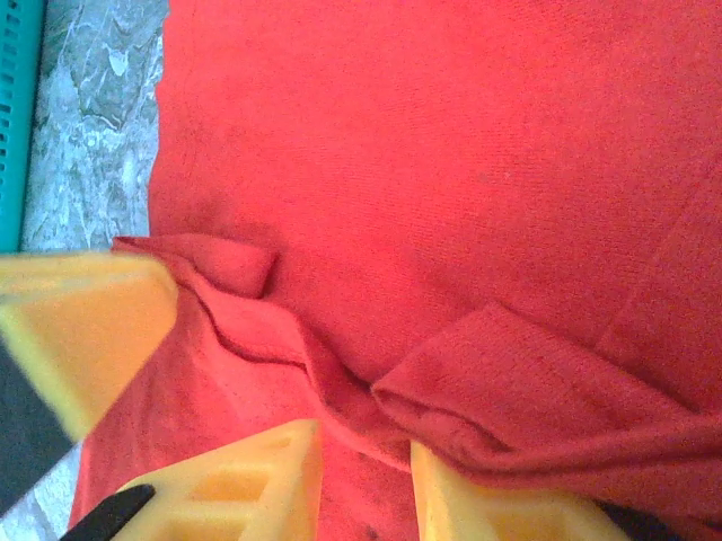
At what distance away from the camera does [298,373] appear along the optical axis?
11.6cm

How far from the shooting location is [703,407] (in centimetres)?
6.9

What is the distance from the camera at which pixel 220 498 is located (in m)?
0.072

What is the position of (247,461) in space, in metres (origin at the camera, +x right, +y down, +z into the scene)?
(-0.019, 0.031, 0.071)

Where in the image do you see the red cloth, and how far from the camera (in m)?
(451, 148), 0.101 m

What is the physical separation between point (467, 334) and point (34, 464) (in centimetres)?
9.6

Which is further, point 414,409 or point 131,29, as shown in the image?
point 131,29

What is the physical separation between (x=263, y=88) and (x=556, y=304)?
0.111m

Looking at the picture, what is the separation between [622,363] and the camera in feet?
0.254

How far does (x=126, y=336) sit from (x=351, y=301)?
0.056 metres

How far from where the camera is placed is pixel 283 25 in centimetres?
13.9

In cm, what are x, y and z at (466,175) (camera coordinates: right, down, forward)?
(2.3, -2.1, 9.9)

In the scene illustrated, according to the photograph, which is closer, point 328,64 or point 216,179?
point 328,64

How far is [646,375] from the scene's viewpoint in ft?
0.246

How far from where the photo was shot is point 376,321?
108mm

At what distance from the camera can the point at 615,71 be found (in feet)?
0.269

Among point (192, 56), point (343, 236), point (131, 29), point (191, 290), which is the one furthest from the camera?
point (131, 29)

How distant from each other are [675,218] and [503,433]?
4.8 cm
